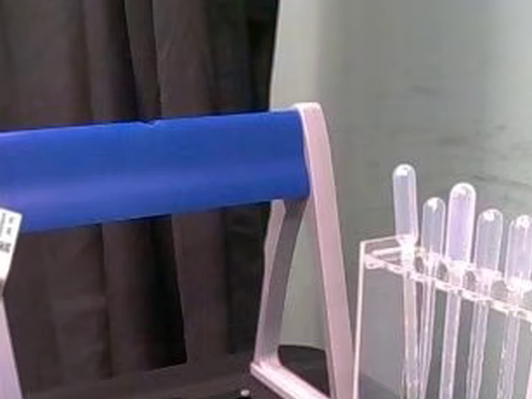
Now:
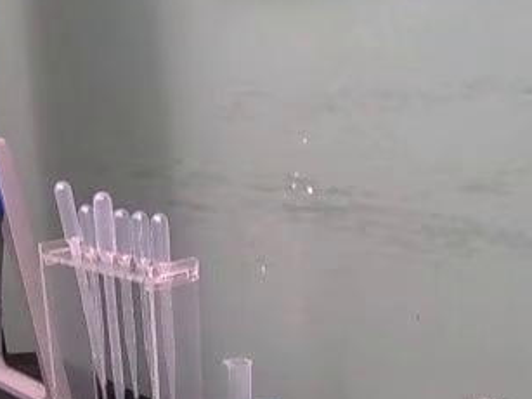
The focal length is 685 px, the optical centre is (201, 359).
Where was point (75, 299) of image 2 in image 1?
[395, 310]
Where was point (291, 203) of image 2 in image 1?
out of view
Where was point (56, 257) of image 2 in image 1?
[381, 260]
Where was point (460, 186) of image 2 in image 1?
out of view
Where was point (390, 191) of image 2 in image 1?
out of view
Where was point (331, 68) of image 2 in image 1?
out of view
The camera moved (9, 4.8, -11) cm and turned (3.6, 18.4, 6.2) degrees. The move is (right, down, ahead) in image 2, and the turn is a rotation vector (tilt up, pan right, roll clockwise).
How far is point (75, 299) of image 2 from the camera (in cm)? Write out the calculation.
Match in image 1: (395, 310)
Lens distortion: small
With the camera's turn undone = (395, 310) rotated by (-3.6, -18.4, -6.2) degrees = (166, 346)
Disparity in x = 166 - 75 = 91 px
Pixels from centre = 166 - 201 = -35 px
Depth = (focal length * move right - pixels from centre * move ahead) / disparity = (685 * 9 - (-35) * (-11)) / 91 = (6165 - 385) / 91 = 5780 / 91 = 63.5 cm
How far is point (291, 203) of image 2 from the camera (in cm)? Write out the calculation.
Match in image 1: out of view, so can't triangulate
Depth: about 89.6 cm
